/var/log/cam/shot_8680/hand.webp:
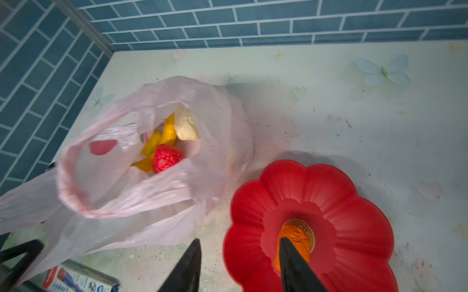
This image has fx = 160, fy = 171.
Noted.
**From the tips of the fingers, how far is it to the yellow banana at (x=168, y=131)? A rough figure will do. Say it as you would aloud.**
Three hundred fifty-seven millimetres.

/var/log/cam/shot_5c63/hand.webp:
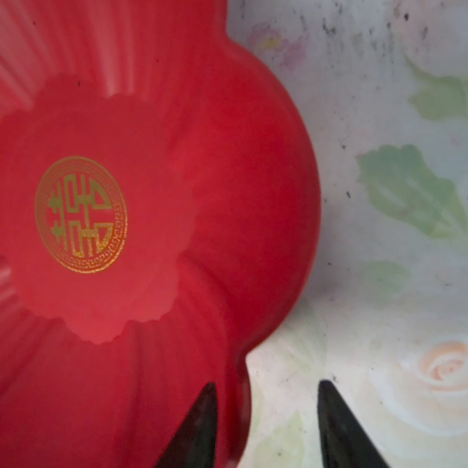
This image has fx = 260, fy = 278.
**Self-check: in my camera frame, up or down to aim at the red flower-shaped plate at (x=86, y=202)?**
Up.

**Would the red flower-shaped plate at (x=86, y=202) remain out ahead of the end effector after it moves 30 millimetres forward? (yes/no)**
Yes.

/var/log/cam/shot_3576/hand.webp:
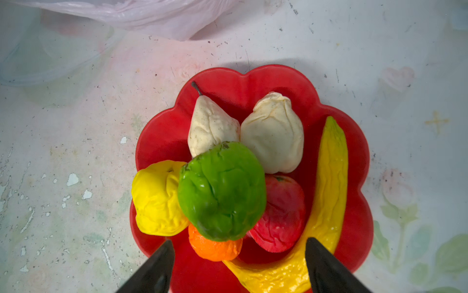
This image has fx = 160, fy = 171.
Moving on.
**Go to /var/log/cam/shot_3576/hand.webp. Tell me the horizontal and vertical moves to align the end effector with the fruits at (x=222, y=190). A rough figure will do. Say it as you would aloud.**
Left nine millimetres; up fourteen millimetres.

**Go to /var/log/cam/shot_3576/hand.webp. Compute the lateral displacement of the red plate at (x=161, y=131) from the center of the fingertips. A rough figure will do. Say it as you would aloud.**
Left ninety-two millimetres.

